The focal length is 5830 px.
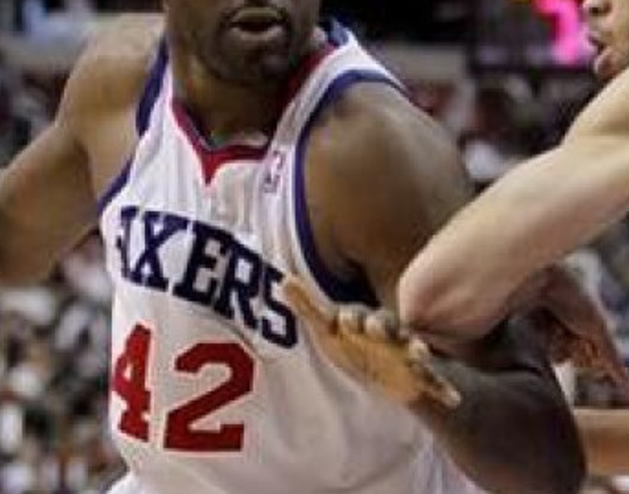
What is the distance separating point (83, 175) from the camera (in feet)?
33.4

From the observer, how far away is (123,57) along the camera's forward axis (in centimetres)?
971

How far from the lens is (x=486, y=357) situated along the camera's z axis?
8.24 meters

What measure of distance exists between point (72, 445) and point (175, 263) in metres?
23.9

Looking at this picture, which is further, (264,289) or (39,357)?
(39,357)

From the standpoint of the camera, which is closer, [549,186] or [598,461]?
[549,186]

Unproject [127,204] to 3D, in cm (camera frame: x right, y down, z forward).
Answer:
(-30, -7, 933)

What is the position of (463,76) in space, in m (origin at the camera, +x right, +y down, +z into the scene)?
(1.22, -1.40, 47.87)

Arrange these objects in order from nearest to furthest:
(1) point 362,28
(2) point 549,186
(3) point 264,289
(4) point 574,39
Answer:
(2) point 549,186 → (3) point 264,289 → (4) point 574,39 → (1) point 362,28

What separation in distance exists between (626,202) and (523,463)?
76 cm

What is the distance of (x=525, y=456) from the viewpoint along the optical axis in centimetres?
802

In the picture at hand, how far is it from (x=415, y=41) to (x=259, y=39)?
144 feet

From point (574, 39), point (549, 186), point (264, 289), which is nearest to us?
point (549, 186)

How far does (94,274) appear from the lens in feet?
126

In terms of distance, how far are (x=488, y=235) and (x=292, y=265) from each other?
142 cm

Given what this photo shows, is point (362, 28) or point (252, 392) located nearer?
point (252, 392)

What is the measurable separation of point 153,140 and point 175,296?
372 mm

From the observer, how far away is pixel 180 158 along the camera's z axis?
919 centimetres

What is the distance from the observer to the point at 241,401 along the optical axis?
9006 mm

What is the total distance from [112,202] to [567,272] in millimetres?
845

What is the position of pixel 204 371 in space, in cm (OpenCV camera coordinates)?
(-17, 19, 906)

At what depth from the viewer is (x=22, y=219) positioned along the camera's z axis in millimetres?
10331

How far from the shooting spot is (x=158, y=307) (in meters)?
9.12
